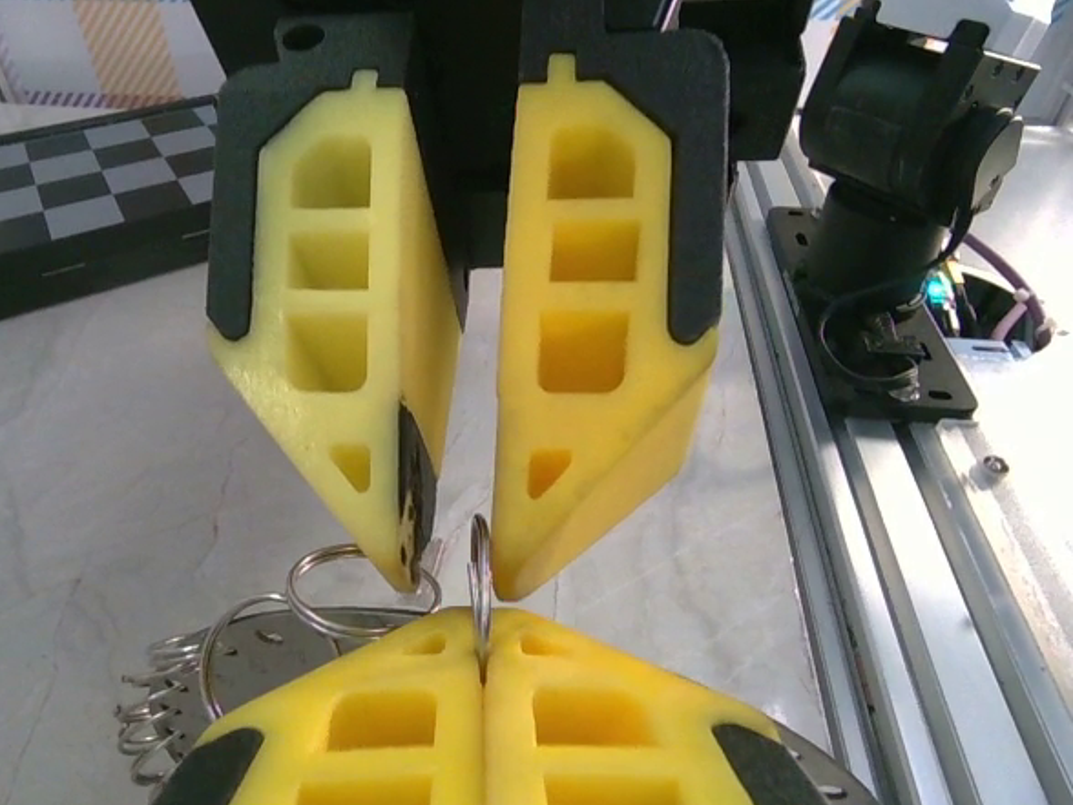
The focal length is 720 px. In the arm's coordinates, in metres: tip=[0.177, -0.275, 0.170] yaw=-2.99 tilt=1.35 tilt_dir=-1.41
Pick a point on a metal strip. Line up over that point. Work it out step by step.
Metal strip: at (1039, 709)
Going straight down, the gripper lands at: (484, 653)
Error right in the picture ≈ 0.184 m
Error up in the picture ≈ 0.067 m, ignoring height (the point only appears below the landing spot because of the viewpoint)
Picture right, in the arm's axes = (cos(yaw), sin(yaw)) = (cos(-2.99), sin(-2.99)) = (-0.989, -0.151)
Picture up, in the arm's axes = (-sin(yaw), cos(yaw)) = (0.151, -0.989)
Move = error right * picture right + error up * picture up = 0.184 * (-0.989, -0.151) + 0.067 * (0.151, -0.989) = (-0.172, -0.094) m
Goal = tip + move = (0.177, -0.275) + (-0.172, -0.094) = (0.005, -0.369) m
Length of the move = sqrt((-0.172)^2 + (-0.094)^2) = 0.196 m
Lined up already (within 0.02 m)? 0.196 >= 0.02, so no
